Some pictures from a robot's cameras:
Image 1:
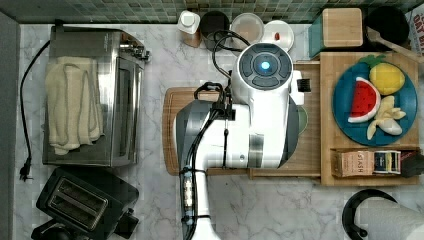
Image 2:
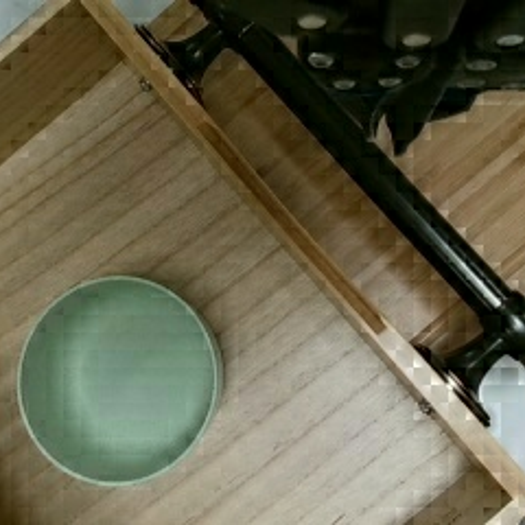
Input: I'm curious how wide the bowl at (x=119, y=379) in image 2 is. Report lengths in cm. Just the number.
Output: 11.7
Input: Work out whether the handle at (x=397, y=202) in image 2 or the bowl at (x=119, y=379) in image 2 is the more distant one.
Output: bowl
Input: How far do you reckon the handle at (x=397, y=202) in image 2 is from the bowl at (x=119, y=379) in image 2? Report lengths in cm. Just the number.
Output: 20.0
